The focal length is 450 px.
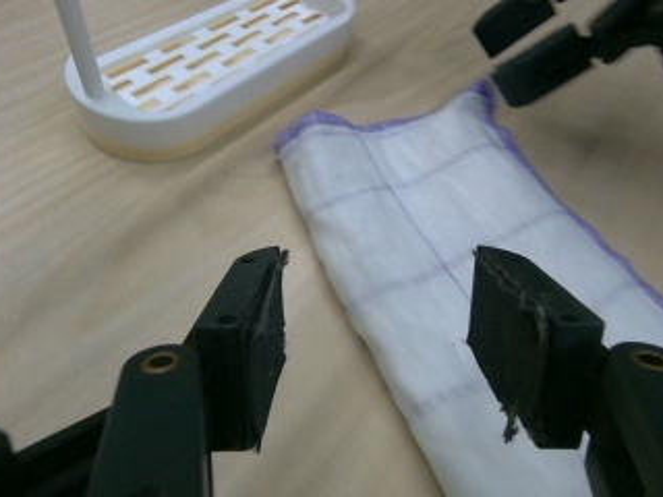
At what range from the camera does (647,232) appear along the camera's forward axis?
0.227m

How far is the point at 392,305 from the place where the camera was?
0.592 feet

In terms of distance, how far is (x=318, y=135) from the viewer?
0.220 meters

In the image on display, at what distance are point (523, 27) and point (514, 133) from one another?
0.055 metres

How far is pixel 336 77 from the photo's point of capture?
0.257 metres

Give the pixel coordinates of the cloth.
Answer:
(465, 249)

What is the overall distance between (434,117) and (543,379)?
0.669 ft

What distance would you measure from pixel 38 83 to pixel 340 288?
0.178 meters

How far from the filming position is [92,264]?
172 mm

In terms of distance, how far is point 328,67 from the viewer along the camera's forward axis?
10.07 inches

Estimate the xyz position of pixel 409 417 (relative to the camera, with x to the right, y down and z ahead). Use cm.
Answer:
(2.7, 5.9, 15.7)

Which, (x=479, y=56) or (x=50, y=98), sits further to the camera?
(x=479, y=56)

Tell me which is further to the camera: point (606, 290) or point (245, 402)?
point (606, 290)

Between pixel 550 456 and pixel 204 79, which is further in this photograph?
pixel 204 79

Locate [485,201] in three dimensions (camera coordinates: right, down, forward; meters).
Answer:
(0.076, -0.023, 0.220)

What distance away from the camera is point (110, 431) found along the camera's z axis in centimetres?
5.5

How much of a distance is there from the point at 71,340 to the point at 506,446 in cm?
15.5

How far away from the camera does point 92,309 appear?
0.531 ft
